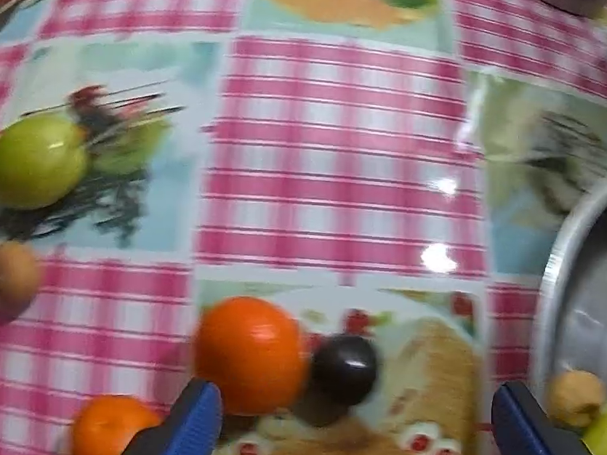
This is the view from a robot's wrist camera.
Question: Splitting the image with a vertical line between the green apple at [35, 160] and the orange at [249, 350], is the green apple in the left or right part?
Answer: Left

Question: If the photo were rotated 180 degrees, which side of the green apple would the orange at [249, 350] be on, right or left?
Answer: Left

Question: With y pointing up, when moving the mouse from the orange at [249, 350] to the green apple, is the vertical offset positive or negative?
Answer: Positive

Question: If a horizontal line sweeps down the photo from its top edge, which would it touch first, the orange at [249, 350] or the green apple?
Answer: The green apple

